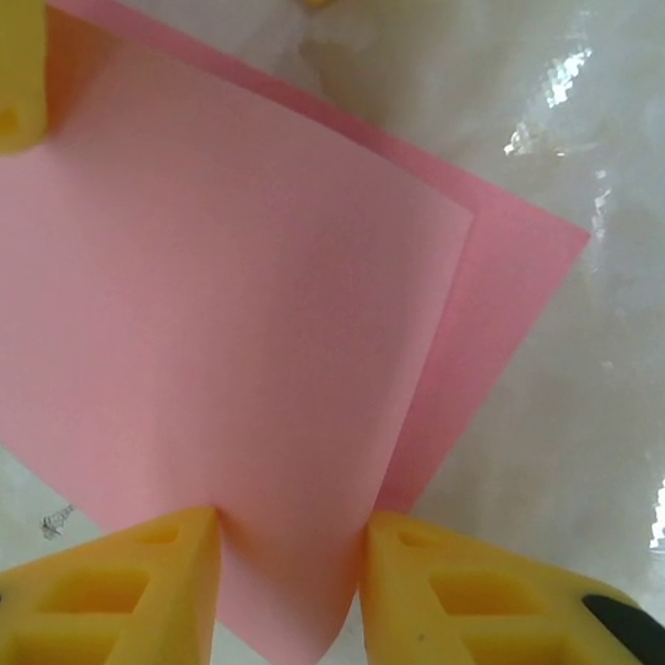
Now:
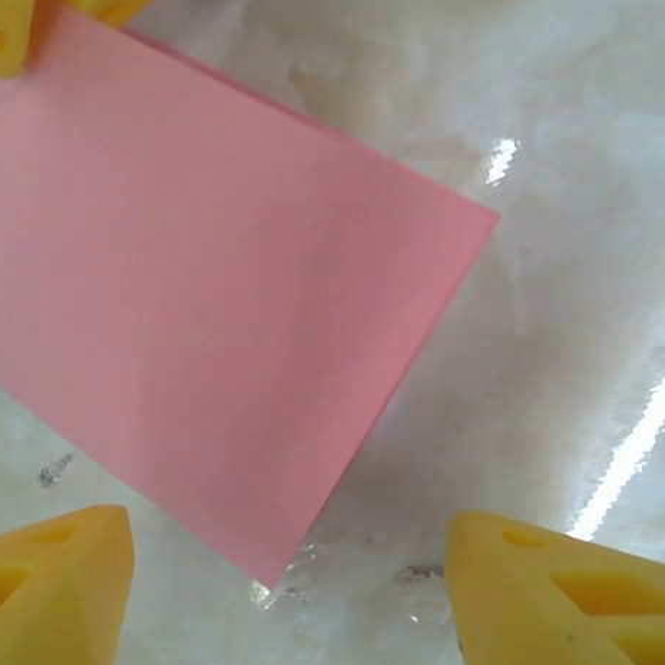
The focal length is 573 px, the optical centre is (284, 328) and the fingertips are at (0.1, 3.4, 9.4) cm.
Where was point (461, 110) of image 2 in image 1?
[537, 88]
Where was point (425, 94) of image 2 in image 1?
[486, 68]
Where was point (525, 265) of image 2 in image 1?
[623, 301]
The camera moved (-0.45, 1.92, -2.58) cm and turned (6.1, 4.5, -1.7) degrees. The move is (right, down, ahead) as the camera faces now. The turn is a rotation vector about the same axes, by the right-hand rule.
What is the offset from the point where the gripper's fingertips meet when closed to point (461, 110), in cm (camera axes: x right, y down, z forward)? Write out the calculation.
Match in image 1: (537, 88)
Lens distortion: small
With the camera's turn undone = (537, 88) rotated by (-6.1, -4.5, 1.7) degrees = (483, 169)
Shift in y = 169 − 110 = 59 px
Pixels from centre = 169 − 328 = -159 px
Depth = (focal length × move down − pixels from centre × move ahead) / shift = (573 × 1.92 − (-159) × (-2.58)) / 59 = (1100.16 − 410.22) / 59 = 689.94 / 59 = 11.7 cm
Right of the camera = (x − centre x) × depth / focal length = (461 − 284) × 11.7 / 573 = 3.6 cm
Down from the camera = (y − centre y) × depth / focal length = (110 − 328) × 11.7 / 573 = -4.5 cm
Offset = (right, down, depth) − fingertips = (3.6, -4.5, 11.7) − (0.1, 3.4, 9.4) = (3.5, -7.9, 2.3) cm
Is that point where the fingertips would close? no
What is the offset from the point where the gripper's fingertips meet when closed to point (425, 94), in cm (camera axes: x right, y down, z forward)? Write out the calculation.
Match in image 1: (486, 68)
Lens distortion: small
With the camera's turn undone = (486, 68) rotated by (-6.1, -4.5, 1.7) degrees = (436, 149)
Shift in y = 149 − 94 = 55 px
Pixels from centre = 149 − 328 = -179 px
Depth = (focal length × move down − pixels from centre × move ahead) / shift = (573 × 1.92 − (-179) × (-2.58)) / 55 = (1100.16 − 461.82) / 55 = 638.34 / 55 = 11.6 cm
Right of the camera = (x − centre x) × depth / focal length = (425 − 284) × 11.6 / 573 = 2.9 cm
Down from the camera = (y − centre y) × depth / focal length = (94 − 328) × 11.6 / 573 = -4.7 cm
Offset = (right, down, depth) − fingertips = (2.9, -4.7, 11.6) − (0.1, 3.4, 9.4) = (2.8, -8.1, 2.2) cm
Is that point where the fingertips would close? no
